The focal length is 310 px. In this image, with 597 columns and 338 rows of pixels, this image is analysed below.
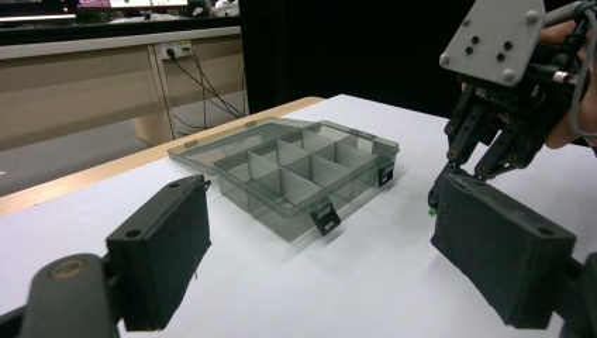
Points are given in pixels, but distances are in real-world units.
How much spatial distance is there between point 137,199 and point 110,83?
882 mm

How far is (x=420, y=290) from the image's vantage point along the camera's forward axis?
244 mm

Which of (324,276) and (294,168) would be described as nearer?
(324,276)

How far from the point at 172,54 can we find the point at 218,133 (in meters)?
0.829

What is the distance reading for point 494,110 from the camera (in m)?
0.234

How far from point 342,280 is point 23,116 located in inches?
43.62

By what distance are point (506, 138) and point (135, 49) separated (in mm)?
1166

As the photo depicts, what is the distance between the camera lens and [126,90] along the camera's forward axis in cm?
107.5

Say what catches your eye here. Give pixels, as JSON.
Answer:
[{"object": "box", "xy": [296, 175]}]

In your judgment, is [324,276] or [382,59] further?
[382,59]

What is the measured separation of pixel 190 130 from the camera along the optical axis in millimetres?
1489

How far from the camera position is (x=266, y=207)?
0.286 m

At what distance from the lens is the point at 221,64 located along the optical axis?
1.331 m

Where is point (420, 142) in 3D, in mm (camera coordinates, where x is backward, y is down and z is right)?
(-493, -43, 196)

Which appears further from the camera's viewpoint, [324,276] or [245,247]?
[245,247]

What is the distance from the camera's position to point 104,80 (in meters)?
1.020

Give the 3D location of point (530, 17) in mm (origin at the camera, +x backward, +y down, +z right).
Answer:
(-171, -85, 130)

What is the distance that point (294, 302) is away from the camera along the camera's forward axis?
23.6 centimetres
